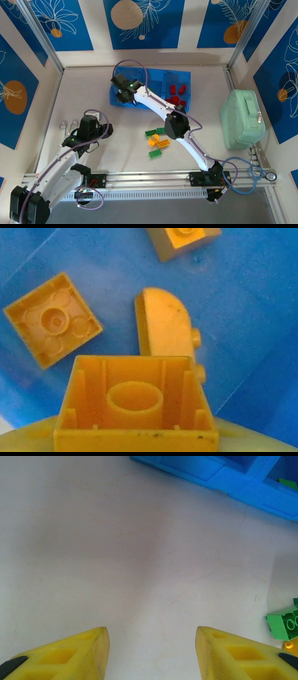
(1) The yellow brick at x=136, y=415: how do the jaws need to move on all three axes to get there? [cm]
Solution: Right by 0.0 cm, up by 1.6 cm, back by 1.0 cm.
